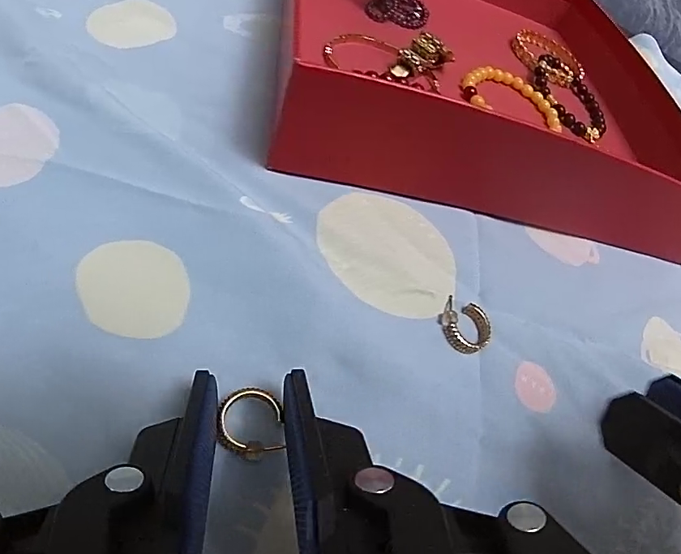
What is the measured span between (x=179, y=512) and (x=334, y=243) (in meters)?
0.11

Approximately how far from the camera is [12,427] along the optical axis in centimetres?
10.2

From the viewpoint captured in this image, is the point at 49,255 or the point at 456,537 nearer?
the point at 456,537

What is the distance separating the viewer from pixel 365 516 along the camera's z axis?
0.250 ft

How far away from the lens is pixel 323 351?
145mm

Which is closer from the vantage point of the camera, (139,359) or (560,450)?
(139,359)

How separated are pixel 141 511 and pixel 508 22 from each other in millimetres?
383

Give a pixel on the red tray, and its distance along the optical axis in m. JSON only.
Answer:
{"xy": [491, 166], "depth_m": 0.175}

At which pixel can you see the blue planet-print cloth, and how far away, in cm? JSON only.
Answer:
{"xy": [5, 255], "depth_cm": 12.5}

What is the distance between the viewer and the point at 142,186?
0.15 meters

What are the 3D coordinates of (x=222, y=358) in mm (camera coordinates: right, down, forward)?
(-32, 23, 133)

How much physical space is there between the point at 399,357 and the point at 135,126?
0.12 metres

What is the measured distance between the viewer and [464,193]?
0.19 meters

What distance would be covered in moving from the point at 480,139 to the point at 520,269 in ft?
0.18

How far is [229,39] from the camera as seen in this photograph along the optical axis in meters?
0.22

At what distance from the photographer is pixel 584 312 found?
0.19 metres

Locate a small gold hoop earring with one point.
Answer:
(244, 426)

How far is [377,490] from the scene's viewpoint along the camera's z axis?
7.8cm

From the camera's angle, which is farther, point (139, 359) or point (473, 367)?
point (473, 367)

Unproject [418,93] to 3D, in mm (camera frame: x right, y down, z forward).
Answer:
(26, -56, 147)
